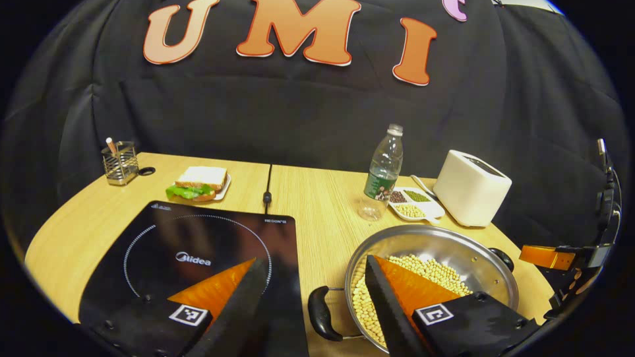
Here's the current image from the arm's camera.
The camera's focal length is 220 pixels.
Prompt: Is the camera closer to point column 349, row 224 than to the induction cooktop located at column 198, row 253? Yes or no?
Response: No.

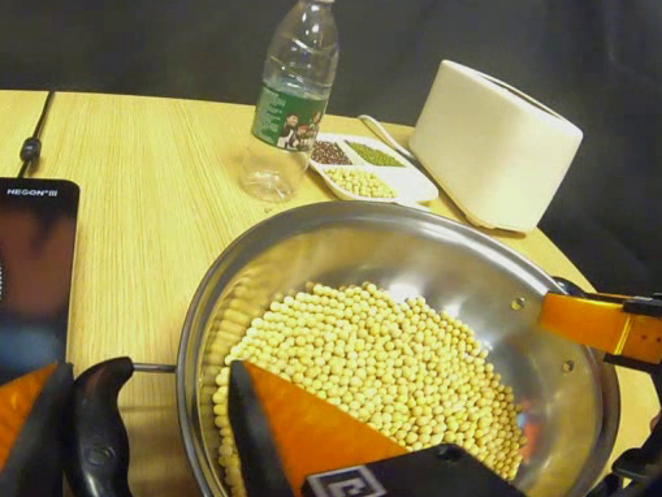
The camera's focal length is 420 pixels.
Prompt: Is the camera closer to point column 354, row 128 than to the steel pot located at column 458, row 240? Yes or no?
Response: No.

